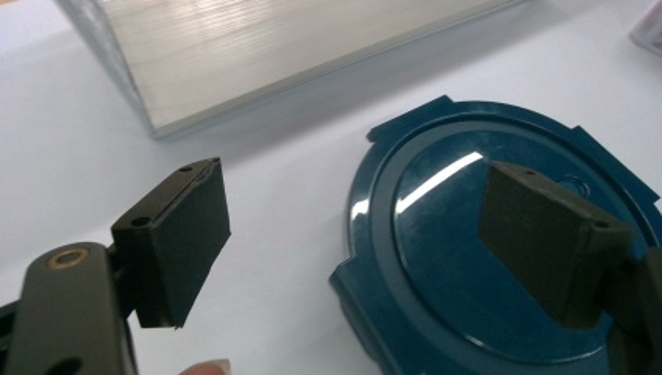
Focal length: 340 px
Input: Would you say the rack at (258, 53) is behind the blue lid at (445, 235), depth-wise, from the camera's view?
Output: Yes
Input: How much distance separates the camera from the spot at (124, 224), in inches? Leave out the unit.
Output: 2.8
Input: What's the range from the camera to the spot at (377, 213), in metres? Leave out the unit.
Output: 0.152
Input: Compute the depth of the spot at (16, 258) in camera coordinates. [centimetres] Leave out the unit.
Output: 19.8
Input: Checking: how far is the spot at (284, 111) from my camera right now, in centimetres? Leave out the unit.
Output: 26.2
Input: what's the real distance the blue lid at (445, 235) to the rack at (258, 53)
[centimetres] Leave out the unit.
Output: 20.7
